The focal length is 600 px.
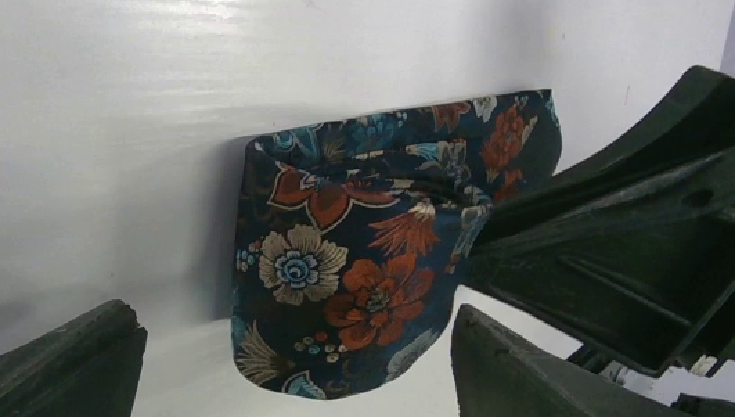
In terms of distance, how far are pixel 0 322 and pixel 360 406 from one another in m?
0.172

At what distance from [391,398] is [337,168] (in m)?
0.136

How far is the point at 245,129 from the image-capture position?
0.186 metres

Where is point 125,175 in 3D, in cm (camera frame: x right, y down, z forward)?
(-6.5, -0.9, 15.7)

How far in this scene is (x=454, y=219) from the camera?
0.567 feet

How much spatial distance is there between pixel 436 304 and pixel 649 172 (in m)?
0.105

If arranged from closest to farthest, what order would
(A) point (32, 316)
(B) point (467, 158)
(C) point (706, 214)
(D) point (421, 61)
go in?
1. (A) point (32, 316)
2. (C) point (706, 214)
3. (D) point (421, 61)
4. (B) point (467, 158)

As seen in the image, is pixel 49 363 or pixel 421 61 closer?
pixel 49 363

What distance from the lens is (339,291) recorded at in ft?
0.543

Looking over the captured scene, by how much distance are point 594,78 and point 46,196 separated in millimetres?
361

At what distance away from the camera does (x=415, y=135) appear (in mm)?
251

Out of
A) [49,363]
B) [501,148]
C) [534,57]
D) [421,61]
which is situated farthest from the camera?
[534,57]

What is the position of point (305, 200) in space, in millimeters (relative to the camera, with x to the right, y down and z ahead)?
(-17, -2, 163)

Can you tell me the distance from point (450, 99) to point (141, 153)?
15.7 centimetres

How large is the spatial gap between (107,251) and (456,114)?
16.8cm

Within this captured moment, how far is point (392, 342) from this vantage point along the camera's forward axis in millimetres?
177

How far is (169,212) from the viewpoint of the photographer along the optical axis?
0.170 metres

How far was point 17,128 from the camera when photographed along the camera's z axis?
5.21 inches

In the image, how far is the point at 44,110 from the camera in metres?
0.137

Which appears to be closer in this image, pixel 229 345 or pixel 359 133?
pixel 229 345

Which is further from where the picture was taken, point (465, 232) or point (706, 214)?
point (706, 214)

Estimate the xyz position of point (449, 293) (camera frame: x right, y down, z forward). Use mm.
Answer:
(25, 26, 188)

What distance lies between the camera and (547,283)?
0.223 m
